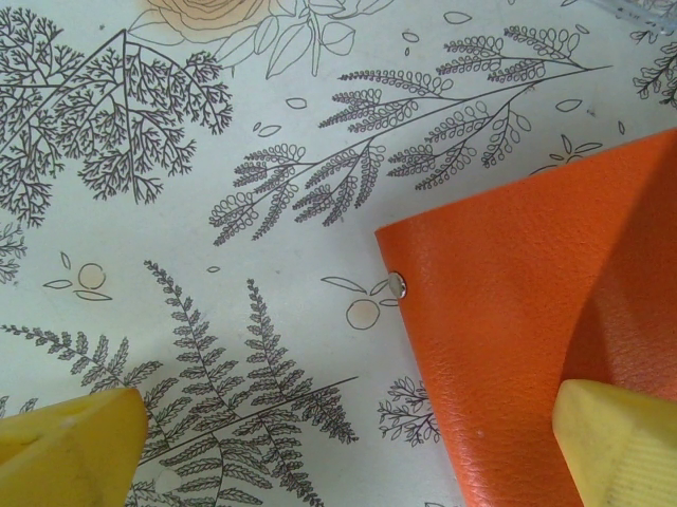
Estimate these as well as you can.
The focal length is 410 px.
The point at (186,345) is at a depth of 10.9 centimeters.
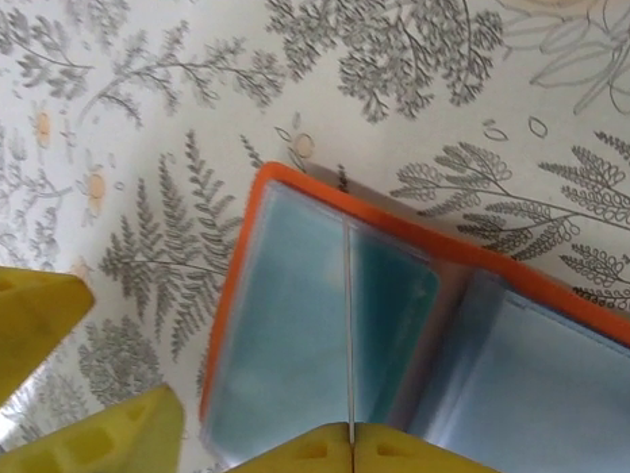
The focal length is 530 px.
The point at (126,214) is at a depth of 23.4 centimeters.
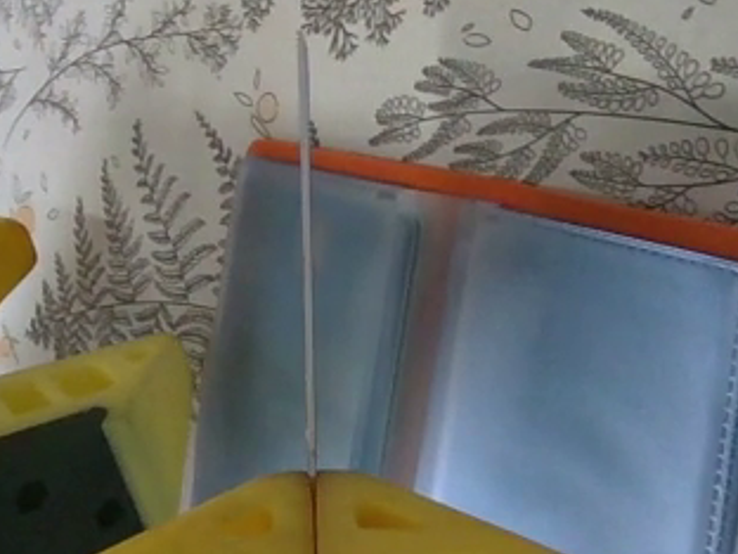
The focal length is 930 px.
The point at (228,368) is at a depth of 21.3 centimeters.
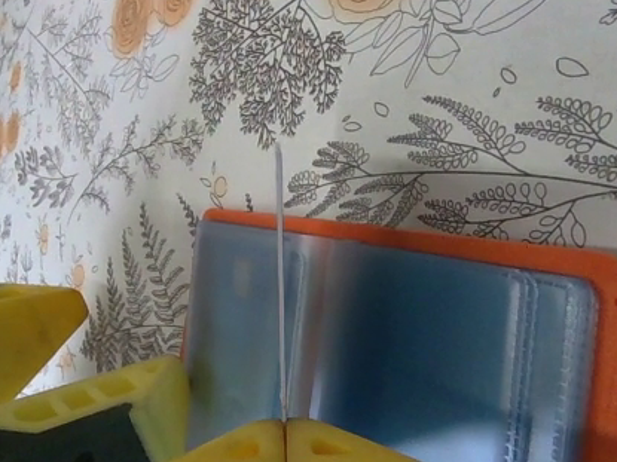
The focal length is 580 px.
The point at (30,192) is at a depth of 35.0 centimeters.
